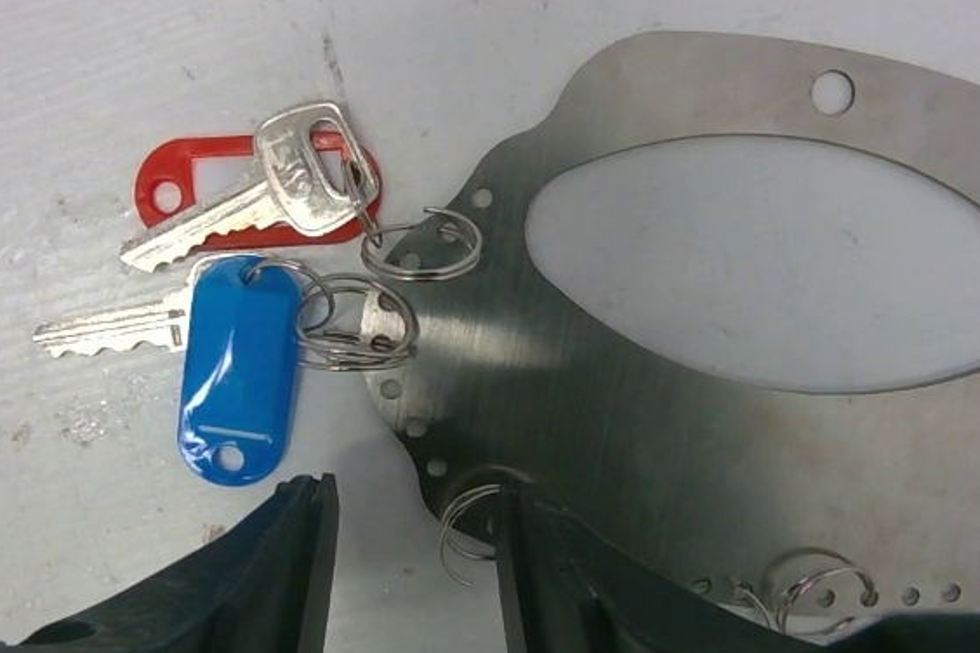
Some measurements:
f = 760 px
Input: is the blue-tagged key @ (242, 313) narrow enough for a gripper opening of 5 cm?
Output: Yep
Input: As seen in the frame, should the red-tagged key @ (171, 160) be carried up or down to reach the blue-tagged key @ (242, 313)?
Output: down
